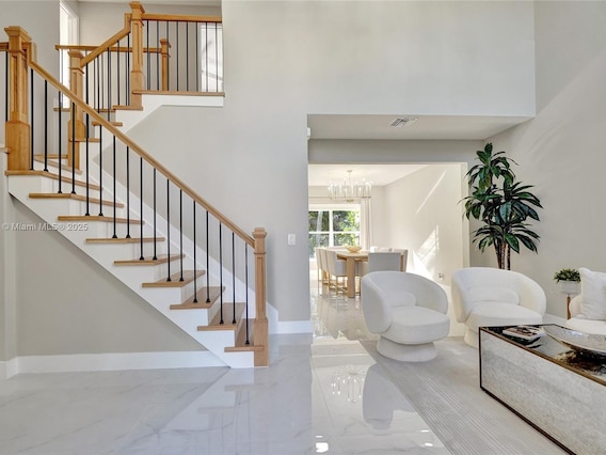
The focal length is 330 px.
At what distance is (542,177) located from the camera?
4.35 meters

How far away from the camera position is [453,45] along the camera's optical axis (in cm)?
415

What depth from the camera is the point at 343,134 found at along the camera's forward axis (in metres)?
4.92

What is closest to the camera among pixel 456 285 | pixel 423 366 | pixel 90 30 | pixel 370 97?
pixel 423 366

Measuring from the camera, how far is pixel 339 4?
3990 mm

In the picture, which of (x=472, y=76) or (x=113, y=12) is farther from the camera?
(x=113, y=12)

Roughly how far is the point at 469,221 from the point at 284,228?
10.9 feet

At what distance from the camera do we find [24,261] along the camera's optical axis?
109 inches

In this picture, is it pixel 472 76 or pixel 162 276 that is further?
pixel 472 76

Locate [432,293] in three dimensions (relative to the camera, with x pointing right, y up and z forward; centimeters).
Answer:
(128, -65, 331)

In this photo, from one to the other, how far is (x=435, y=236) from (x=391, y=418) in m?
5.46

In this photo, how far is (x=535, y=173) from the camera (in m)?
4.46

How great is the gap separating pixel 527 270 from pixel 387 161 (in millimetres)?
2504

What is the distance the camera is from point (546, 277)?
14.4ft

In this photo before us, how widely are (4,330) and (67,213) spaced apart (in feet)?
3.59

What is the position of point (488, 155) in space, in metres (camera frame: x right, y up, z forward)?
(2.29, 0.89, 4.18)

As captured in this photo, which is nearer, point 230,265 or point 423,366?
point 423,366

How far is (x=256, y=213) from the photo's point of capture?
395 cm

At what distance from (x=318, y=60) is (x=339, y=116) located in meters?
0.71

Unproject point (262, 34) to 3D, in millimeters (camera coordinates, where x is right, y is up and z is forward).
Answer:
(-481, 2291, 3918)

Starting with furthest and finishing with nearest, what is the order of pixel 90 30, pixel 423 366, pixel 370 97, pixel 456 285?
pixel 90 30 > pixel 370 97 > pixel 456 285 > pixel 423 366

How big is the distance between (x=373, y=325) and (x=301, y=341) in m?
0.93

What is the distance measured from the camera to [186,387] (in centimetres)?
256
